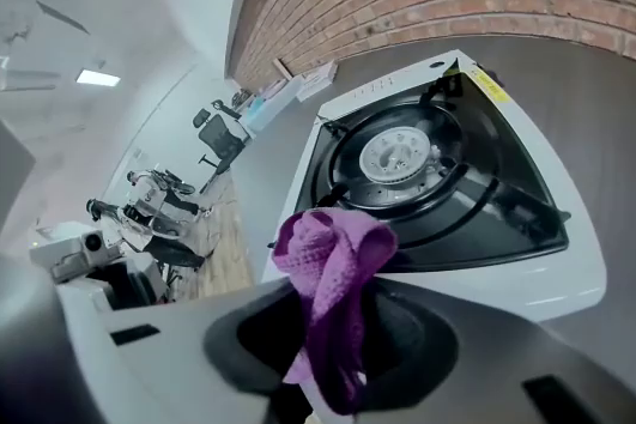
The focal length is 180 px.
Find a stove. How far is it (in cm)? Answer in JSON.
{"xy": [430, 147], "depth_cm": 14.1}
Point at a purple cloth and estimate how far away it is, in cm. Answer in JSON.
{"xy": [328, 252], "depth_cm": 8.6}
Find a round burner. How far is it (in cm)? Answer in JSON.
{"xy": [395, 153], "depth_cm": 16.9}
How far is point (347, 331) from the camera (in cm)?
7.5
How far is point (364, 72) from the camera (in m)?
0.56
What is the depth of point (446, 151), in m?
0.13
